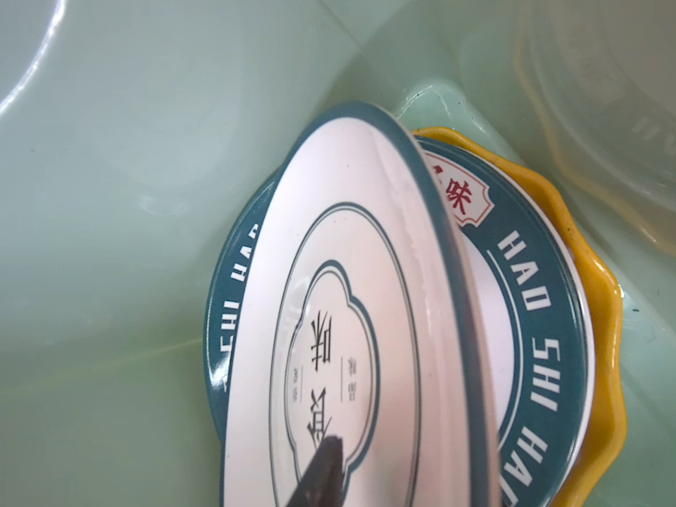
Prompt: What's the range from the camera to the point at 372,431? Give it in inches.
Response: 3.9 inches or so.

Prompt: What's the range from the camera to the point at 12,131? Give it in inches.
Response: 5.3 inches or so.

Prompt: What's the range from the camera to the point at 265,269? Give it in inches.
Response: 7.4 inches or so.

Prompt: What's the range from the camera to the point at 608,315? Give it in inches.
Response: 5.4 inches or so.

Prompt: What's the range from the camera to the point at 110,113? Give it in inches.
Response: 5.6 inches or so.

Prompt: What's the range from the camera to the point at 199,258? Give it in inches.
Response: 8.8 inches or so.

